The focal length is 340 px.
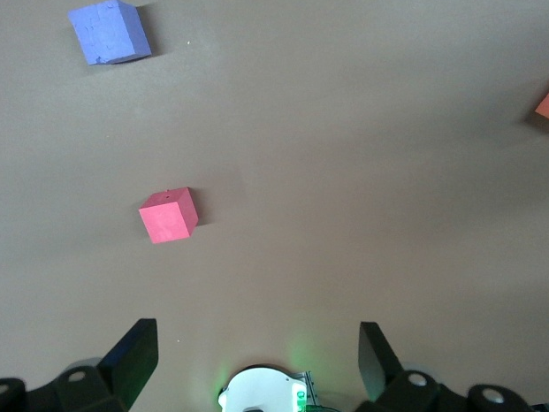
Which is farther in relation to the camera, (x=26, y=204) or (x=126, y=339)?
(x=26, y=204)

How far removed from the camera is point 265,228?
57.0cm

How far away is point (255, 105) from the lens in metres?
0.49

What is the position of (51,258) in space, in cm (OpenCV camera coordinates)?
(-38.9, 9.2, 59.9)

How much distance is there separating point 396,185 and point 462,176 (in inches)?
4.09

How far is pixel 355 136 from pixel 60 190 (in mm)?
470

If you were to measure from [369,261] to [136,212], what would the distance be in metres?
0.40

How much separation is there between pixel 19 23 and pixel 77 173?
20.7 cm

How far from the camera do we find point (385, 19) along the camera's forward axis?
44.7 cm

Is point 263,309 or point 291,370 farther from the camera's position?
point 291,370

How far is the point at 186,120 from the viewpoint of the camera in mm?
503

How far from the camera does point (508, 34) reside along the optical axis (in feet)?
1.48

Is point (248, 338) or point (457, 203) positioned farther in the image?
point (248, 338)

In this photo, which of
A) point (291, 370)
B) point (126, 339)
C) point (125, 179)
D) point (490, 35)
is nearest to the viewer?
point (126, 339)

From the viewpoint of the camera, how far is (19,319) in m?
0.65

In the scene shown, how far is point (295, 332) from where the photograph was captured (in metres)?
0.66

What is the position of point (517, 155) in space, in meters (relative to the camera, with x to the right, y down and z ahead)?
(0.372, -0.078, 0.515)

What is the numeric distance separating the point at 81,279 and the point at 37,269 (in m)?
0.08

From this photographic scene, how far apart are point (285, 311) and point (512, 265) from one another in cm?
41.4

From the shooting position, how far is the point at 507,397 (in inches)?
3.61

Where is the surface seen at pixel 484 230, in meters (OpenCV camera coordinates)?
(0.353, 0.041, 0.566)

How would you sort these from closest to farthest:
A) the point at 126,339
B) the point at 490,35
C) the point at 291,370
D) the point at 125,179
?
the point at 126,339
the point at 490,35
the point at 125,179
the point at 291,370

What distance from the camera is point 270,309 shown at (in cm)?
63.7
